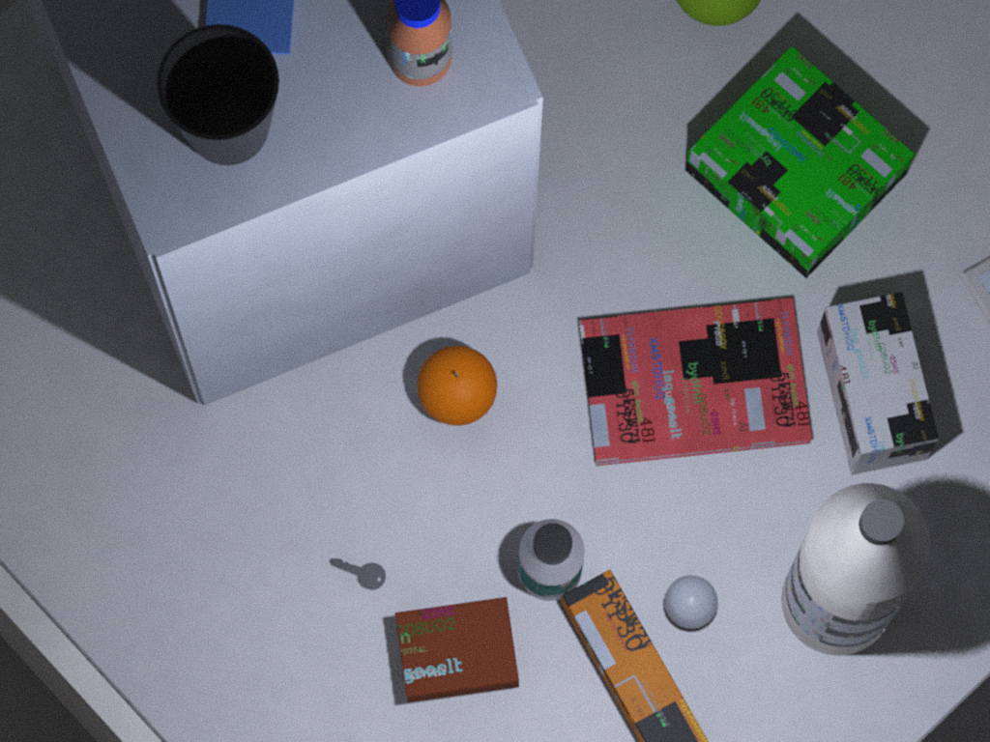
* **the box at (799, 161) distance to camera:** 2.71 metres
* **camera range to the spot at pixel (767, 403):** 2.70 metres
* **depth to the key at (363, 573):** 2.68 metres
